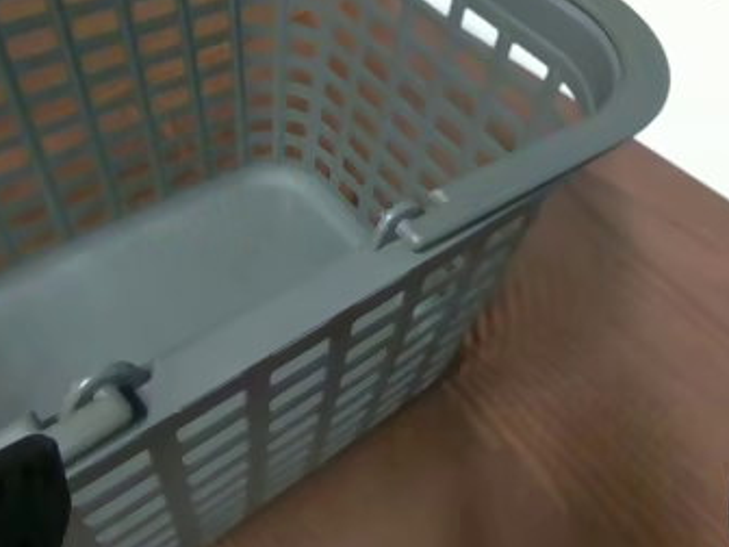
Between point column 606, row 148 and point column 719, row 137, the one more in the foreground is point column 606, row 148.
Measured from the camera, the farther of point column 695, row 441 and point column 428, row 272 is point column 695, row 441.
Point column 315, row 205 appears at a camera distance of 21.5 inches.
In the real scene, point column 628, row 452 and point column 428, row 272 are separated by 12.3 inches, point to point.
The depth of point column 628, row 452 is 18.7 inches.
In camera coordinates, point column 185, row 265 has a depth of 19.9 inches.
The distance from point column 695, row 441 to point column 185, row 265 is 14.8 inches.
